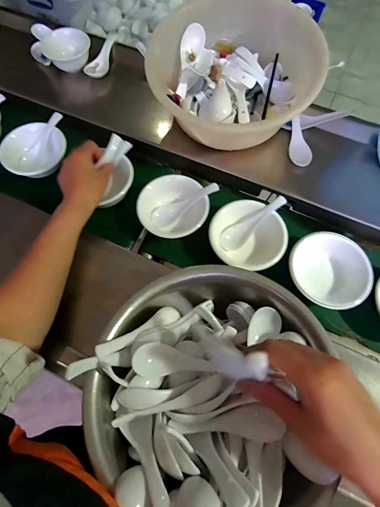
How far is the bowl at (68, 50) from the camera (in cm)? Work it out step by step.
Endpoints: (40, 48), (89, 48)
Physical span ≈ 9.6 cm
Span in the image = 89 - 40 = 49 px
Focal length ≈ 300 px
Depth = focal length * physical span / span in the image = 300 * 9.6 / 49 = 58.8 cm
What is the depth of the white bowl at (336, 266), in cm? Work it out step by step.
Endpoints: (289, 271), (373, 271)
Physical span ≈ 12.6 cm
Span in the image = 373 - 289 = 84 px
Depth = focal length * physical span / span in the image = 300 * 12.6 / 84 = 45.0 cm
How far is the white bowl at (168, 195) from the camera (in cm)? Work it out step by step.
Endpoints: (135, 206), (209, 206)
Physical span ≈ 12.2 cm
Span in the image = 209 - 135 = 74 px
Depth = focal length * physical span / span in the image = 300 * 12.2 / 74 = 49.5 cm
